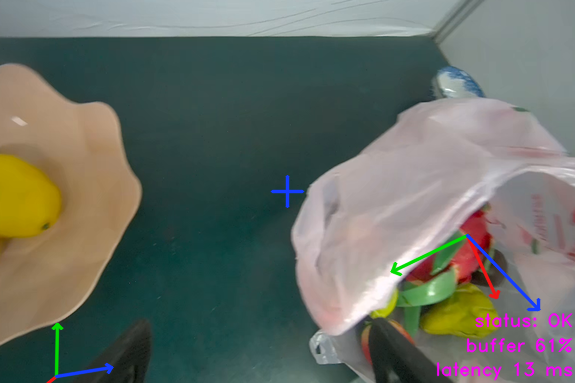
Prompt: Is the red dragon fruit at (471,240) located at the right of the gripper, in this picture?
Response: yes

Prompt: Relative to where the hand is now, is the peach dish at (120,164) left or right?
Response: left

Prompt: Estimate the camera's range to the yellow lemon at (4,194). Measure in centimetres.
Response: 21.6

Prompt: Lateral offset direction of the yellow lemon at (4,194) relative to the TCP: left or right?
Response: left

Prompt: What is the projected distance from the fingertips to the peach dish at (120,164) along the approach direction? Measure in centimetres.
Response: 18.7

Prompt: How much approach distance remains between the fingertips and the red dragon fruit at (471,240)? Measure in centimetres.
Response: 18.8

